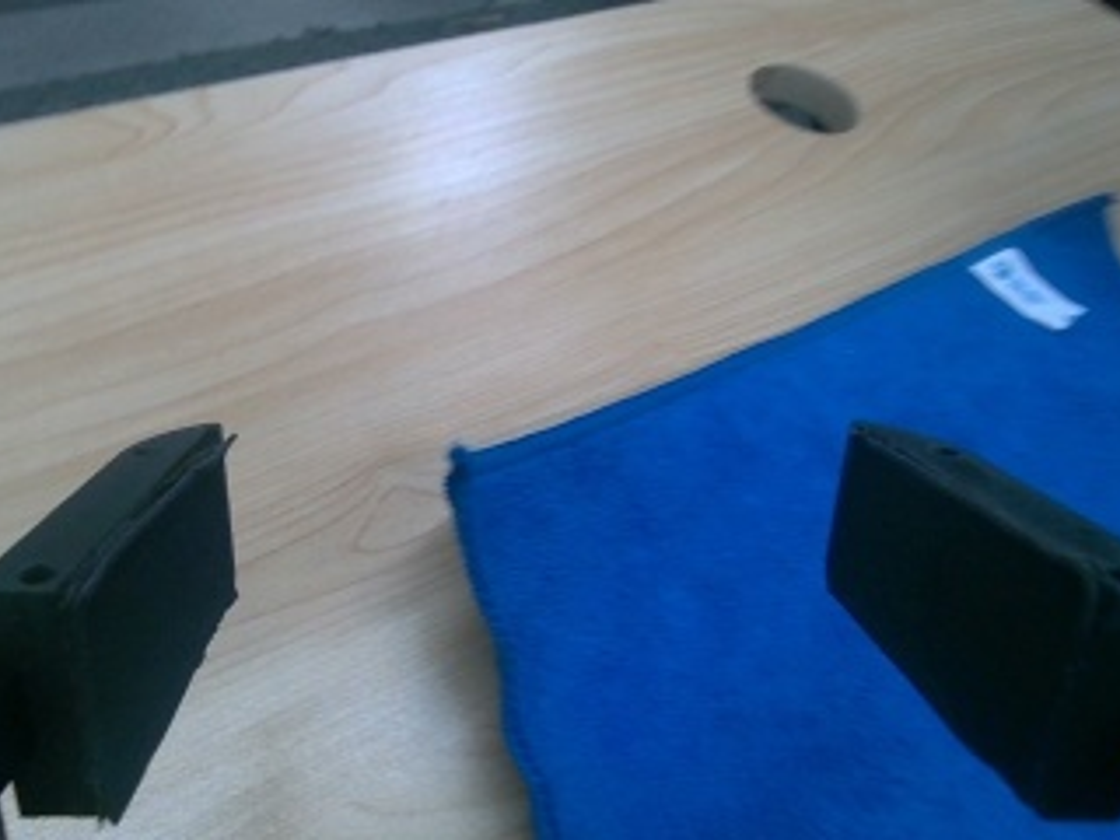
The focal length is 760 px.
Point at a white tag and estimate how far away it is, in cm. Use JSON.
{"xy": [1006, 271], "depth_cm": 27.3}
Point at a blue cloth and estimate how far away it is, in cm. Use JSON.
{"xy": [719, 719], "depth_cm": 16.9}
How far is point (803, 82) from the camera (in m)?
0.334
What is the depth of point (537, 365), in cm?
22.4
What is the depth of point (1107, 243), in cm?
28.6
